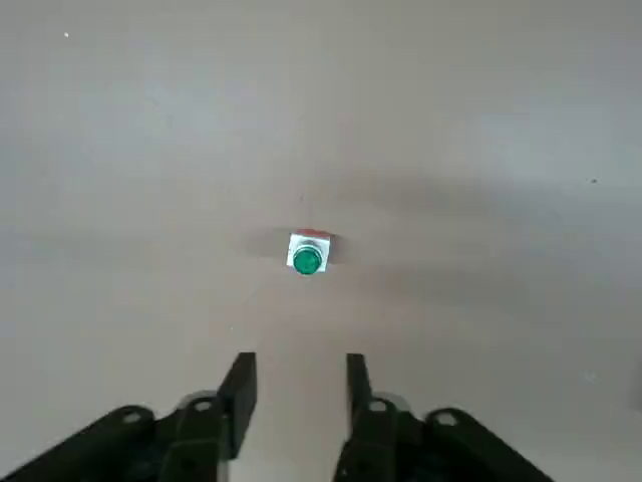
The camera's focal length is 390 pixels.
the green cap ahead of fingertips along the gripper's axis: 181 millimeters
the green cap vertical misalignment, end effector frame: up: 18 millimeters
